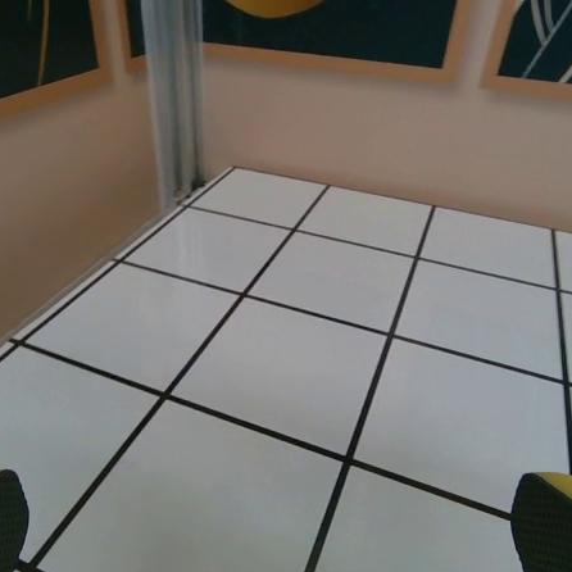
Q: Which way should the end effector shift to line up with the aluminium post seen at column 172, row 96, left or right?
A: left
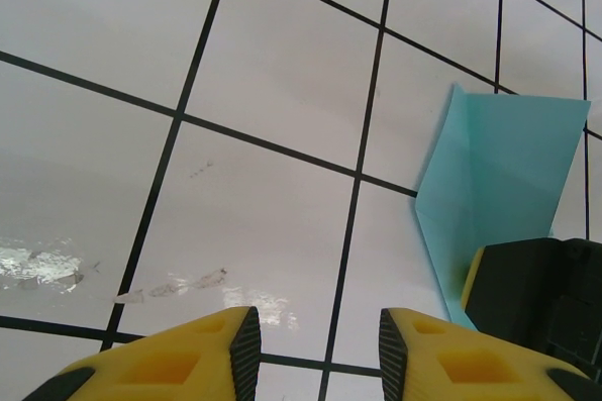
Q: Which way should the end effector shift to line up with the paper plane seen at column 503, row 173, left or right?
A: right
